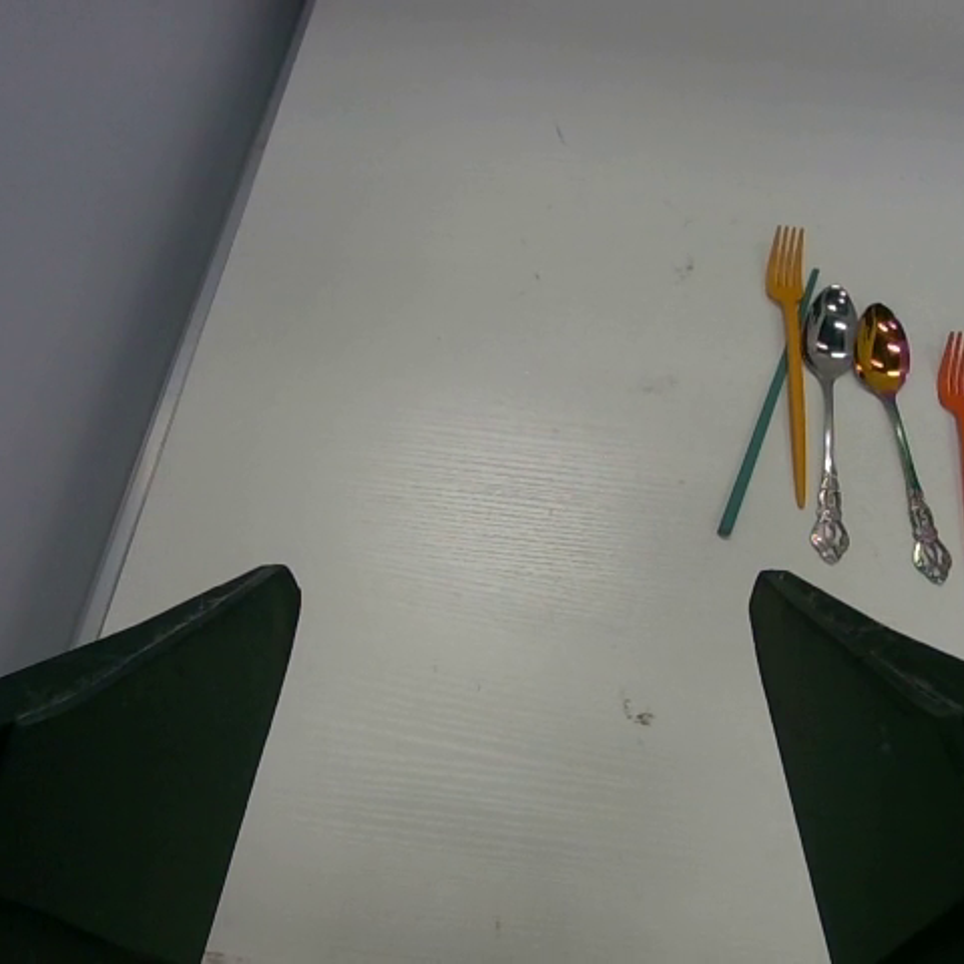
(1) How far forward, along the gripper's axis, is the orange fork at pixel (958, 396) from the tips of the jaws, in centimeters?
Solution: Around 25.3 centimeters
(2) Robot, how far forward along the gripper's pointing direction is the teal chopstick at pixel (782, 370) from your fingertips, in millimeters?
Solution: Around 268 millimeters
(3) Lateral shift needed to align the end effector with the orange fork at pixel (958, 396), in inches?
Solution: Right 9.5 inches
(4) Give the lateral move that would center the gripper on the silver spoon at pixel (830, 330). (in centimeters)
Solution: Right 16.4 centimeters
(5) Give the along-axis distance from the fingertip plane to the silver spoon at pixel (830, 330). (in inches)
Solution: Around 11.0 inches
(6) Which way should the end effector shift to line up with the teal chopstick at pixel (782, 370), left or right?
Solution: Right
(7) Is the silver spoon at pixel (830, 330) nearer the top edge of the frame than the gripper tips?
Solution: Yes
